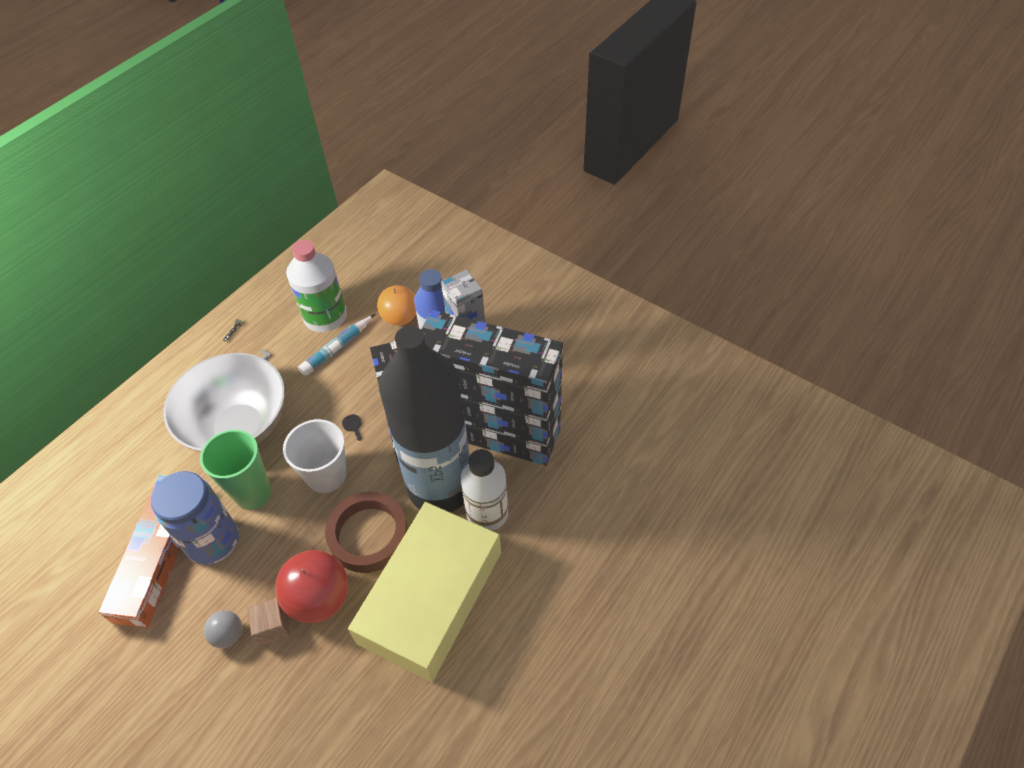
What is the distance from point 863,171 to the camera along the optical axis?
2330mm

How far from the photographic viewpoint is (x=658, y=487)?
3.551ft

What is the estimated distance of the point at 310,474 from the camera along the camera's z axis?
103.2 centimetres

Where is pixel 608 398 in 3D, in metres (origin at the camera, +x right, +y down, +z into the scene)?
(0.136, 0.020, 1.167)

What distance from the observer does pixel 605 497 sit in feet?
3.531

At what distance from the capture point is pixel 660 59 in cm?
216.9

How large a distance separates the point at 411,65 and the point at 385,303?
1746 millimetres

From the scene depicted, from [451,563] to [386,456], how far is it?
8.39 inches

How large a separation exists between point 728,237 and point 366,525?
147.9cm

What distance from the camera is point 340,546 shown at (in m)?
1.021

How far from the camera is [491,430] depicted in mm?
1079

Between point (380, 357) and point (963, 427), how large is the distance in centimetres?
136.1

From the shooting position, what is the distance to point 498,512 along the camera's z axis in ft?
3.357

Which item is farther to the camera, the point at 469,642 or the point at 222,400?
the point at 222,400

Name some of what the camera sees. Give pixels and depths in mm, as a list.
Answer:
- bottle (484,490): 975 mm

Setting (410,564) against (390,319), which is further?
(390,319)

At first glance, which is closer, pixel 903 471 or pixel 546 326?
pixel 903 471

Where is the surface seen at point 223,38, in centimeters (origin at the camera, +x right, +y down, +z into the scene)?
(-44.6, -53.4, 127.8)
